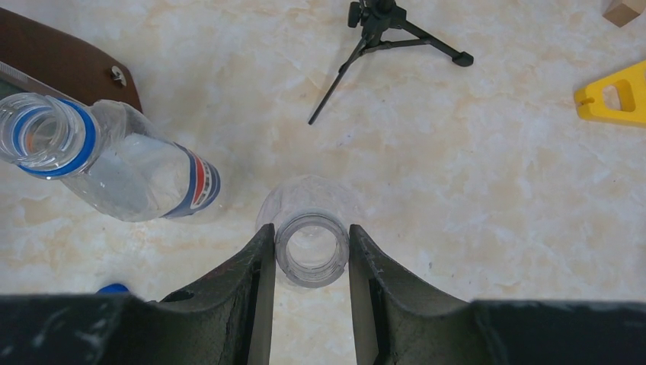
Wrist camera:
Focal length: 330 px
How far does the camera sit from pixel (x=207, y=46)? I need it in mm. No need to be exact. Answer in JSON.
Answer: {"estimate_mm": 357}
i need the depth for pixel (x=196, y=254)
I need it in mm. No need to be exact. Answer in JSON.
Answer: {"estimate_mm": 332}
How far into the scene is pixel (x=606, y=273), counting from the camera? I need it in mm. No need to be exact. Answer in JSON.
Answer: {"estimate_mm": 346}
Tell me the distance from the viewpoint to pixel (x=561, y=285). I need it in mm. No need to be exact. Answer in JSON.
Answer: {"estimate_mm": 343}
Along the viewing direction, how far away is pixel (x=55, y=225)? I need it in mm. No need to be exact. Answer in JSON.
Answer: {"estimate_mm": 330}
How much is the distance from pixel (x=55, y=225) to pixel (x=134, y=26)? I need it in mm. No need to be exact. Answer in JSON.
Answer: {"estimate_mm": 226}
